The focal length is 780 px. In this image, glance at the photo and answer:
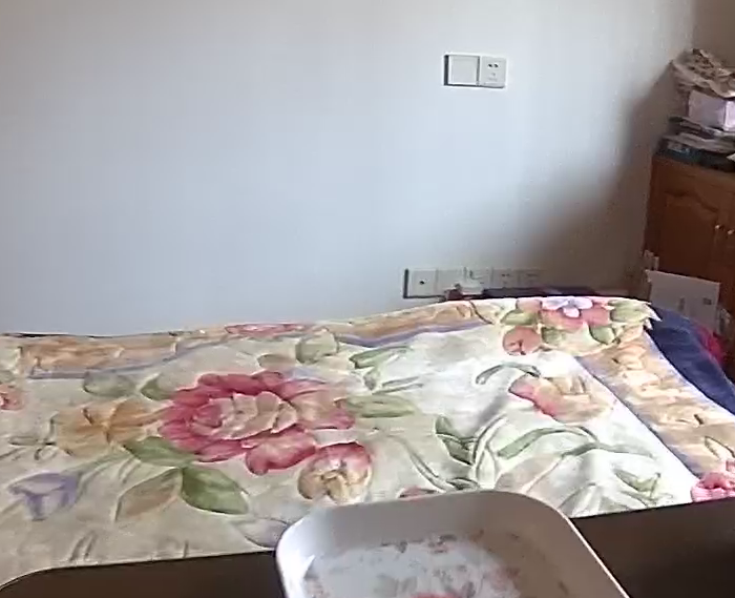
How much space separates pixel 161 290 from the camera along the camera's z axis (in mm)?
2069

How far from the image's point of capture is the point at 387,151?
6.887ft

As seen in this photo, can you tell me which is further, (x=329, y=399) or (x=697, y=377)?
(x=697, y=377)

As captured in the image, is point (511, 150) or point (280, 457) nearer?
point (280, 457)

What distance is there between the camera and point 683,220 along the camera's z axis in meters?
2.170

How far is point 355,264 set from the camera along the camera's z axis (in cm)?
218.5

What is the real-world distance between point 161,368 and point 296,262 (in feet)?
3.191

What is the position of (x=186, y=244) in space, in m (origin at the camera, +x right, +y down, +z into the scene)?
(-0.481, -0.155, 2.049)

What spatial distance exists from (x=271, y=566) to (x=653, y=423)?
0.860 m

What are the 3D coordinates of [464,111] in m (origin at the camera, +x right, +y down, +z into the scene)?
(0.265, -0.524, 2.110)

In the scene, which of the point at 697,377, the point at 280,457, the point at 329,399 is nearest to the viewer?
the point at 280,457

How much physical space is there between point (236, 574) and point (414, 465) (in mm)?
615

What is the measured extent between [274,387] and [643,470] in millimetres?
544

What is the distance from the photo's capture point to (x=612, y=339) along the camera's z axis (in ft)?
4.370

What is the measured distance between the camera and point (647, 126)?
224.6cm

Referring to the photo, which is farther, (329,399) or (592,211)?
(592,211)

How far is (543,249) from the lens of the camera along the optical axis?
7.557ft

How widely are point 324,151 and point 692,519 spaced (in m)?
1.753

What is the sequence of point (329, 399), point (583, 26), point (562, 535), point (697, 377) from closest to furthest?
point (562, 535) → point (329, 399) → point (697, 377) → point (583, 26)

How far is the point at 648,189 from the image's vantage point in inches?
91.13

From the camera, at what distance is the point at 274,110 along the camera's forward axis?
6.530 ft

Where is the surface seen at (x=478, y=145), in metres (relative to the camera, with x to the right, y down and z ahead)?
(0.307, -0.437, 2.151)

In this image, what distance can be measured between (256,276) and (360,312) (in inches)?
12.56
